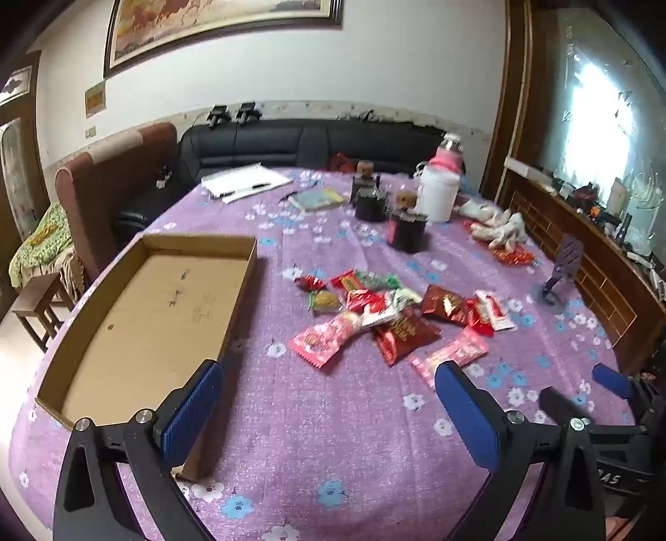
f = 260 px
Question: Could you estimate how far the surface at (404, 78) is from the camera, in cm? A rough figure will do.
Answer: 122 centimeters

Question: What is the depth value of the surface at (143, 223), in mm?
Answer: 990 millimeters

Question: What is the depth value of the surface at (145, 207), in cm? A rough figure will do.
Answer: 102 centimeters

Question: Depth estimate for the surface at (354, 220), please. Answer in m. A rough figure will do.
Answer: 0.47 meters

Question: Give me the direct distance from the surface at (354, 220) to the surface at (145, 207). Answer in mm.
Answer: 1169 millimeters

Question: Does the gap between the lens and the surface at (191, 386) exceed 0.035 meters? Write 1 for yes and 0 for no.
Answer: 1

